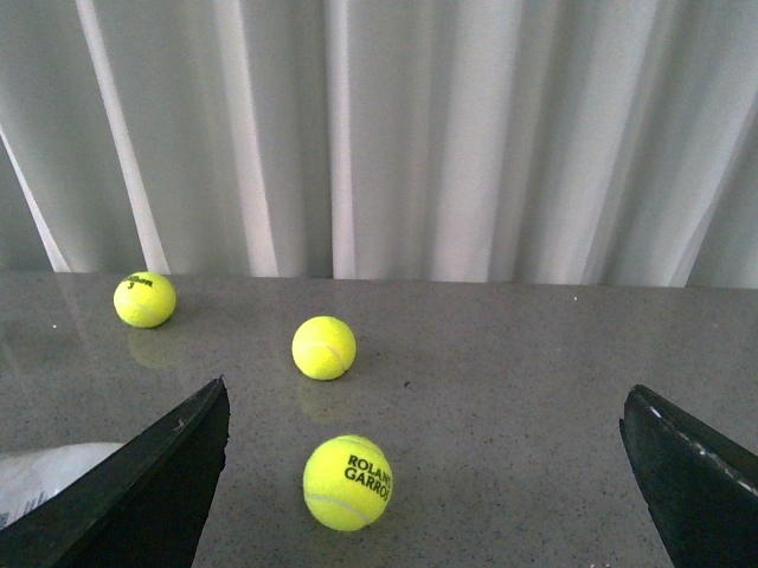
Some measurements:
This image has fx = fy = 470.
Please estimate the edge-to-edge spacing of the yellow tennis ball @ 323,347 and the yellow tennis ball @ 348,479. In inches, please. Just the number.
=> 5.1
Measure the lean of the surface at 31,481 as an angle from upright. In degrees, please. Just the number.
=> 68
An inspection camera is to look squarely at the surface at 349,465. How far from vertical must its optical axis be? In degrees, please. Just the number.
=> 10
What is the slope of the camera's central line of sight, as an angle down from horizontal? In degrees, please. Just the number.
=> 29
